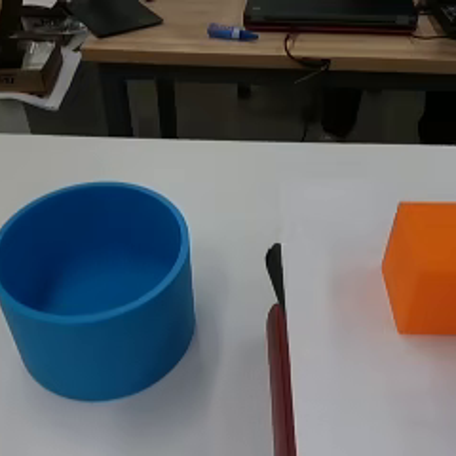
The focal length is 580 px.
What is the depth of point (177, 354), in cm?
50.5
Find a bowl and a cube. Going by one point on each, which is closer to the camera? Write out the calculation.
Bowl: pixel (95, 289), depth ≈ 57.1 cm
Cube: pixel (436, 268), depth ≈ 28.0 cm
Compare the depths: 28.0 < 57.1
Closer to the camera: cube
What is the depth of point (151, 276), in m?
0.58
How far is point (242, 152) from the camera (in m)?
0.74
